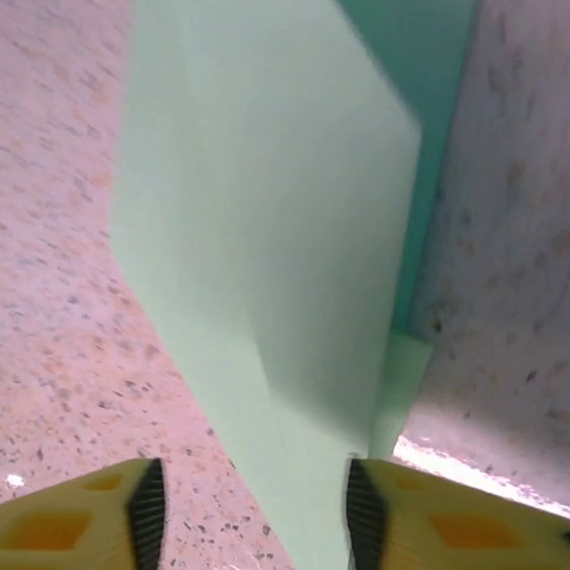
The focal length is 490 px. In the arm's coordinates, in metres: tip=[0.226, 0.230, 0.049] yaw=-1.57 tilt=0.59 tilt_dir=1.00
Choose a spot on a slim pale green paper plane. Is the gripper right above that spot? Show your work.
Slim pale green paper plane: at (267, 150)
Going straight down, the gripper lands at: (337, 408)
Gap right in the picture ≈ -0.021 m
Gap up in the picture ≈ 0.068 m
Picture right, in the arm's axes = (cos(yaw), sin(yaw)) = (cos(-1.57), sin(-1.57)) = (0.001, -1.000)
Picture up, in the arm's axes = (-sin(yaw), cos(yaw)) = (1.000, 0.001)
Move = gap right · picture right + gap up · picture up = -0.021 · (0.001, -1.000) + 0.068 · (1.000, 0.001) = (0.068, 0.021) m
Target = tip + move = (0.226, 0.230) + (0.068, 0.021) = (0.294, 0.251) m
Distance to move = √(0.068² + 0.021²) = 0.071 m
Lined up (within 0.02 m)? 0.071 ≥ 0.02, so no
